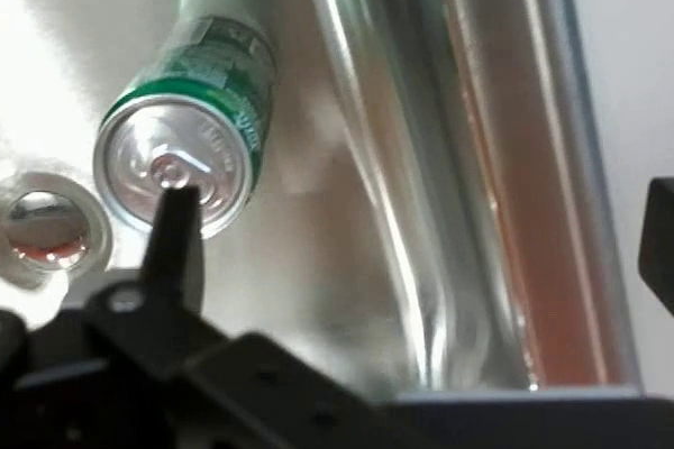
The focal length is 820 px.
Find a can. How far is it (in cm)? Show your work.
Location: (220, 69)
Opposite edges: (112, 106), (267, 143)
Size in pixels = sqrt((267 - 112)^2 + (143 - 106)^2) = 159 px
True size ≈ 5.1 cm
Distance = focal length * true size / size in pixels = 820 * 5.1 / 159 = 26.3 cm
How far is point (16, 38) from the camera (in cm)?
34.2
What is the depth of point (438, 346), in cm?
36.4
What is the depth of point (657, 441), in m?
0.090
